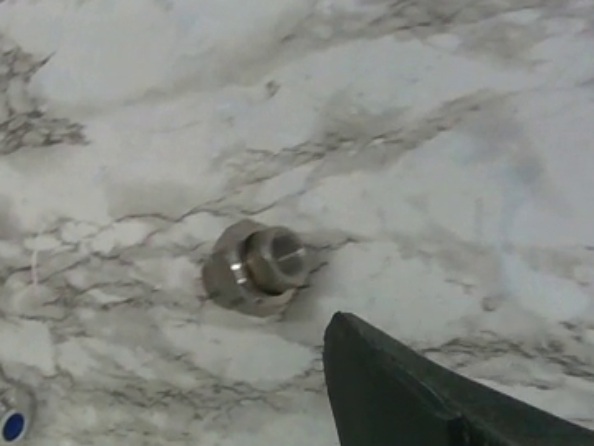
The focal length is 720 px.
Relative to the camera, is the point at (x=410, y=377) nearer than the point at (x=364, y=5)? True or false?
true

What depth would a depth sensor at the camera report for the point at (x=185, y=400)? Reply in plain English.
Maybe 34.4 centimetres.

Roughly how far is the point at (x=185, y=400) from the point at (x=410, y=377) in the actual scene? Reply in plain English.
Looks like 25.5 centimetres.

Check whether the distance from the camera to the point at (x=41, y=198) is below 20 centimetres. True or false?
false

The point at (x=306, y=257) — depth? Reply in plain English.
Roughly 33.4 centimetres.

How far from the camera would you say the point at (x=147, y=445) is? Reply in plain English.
34.7 centimetres from the camera.

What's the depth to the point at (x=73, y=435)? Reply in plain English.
It's about 35.8 centimetres away.

